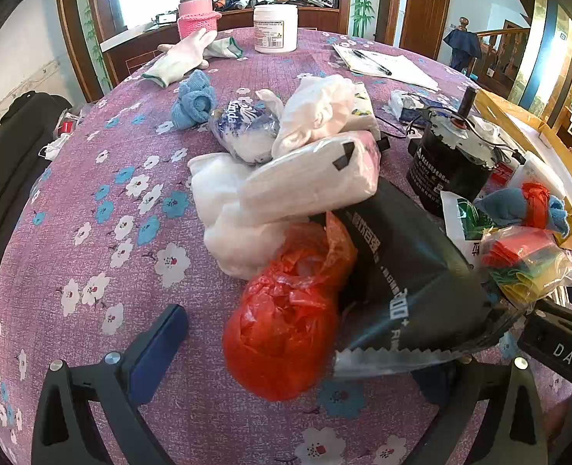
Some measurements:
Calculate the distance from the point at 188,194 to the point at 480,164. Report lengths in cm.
19.3 cm
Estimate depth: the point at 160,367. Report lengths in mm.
76 mm
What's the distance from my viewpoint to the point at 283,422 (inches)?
3.2 in
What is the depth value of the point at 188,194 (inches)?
6.1 in
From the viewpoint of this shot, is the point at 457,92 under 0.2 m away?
No
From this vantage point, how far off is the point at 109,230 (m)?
0.140 m
